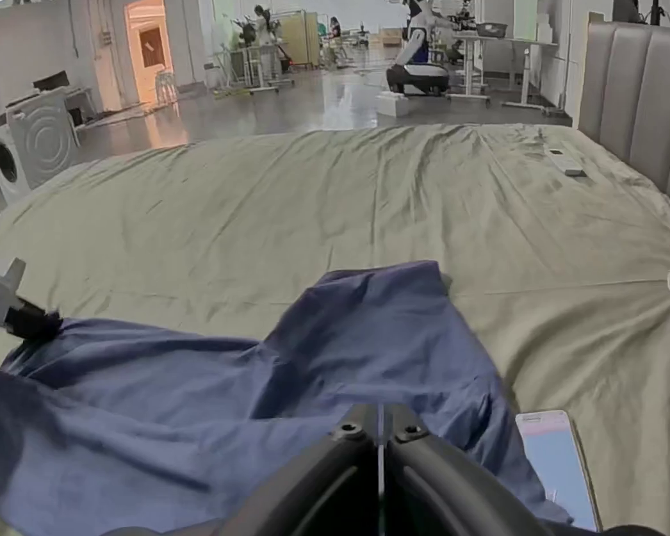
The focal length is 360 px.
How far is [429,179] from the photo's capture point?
66.7 cm

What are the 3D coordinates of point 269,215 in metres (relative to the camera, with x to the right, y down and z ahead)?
(-0.113, -0.089, 0.616)

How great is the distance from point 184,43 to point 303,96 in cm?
348.5

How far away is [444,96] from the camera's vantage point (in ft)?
11.76

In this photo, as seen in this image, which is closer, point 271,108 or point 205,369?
point 205,369

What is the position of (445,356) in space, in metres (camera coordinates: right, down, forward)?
(0.104, 0.085, 0.330)

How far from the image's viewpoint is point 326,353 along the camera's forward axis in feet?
1.16

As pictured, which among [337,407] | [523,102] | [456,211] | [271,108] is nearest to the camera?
[337,407]

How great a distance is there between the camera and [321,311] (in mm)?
386

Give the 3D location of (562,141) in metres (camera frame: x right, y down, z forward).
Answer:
(0.593, -0.332, 0.789)

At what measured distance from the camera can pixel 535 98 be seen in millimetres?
3302

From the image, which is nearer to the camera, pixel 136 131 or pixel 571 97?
pixel 571 97

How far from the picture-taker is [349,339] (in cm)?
36.6

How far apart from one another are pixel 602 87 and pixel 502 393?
0.91 metres

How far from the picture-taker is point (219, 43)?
19.593ft

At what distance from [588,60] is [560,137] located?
0.26 m

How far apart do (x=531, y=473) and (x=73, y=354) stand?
49.0cm

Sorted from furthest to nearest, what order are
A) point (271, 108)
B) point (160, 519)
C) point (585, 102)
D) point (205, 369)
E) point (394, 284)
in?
point (271, 108) > point (585, 102) > point (394, 284) > point (205, 369) > point (160, 519)

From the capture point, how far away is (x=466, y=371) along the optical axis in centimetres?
30.9

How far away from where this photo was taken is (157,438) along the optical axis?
11.24 inches

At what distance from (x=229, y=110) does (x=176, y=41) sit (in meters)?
3.25

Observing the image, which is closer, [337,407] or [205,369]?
[337,407]

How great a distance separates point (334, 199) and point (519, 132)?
0.62 meters
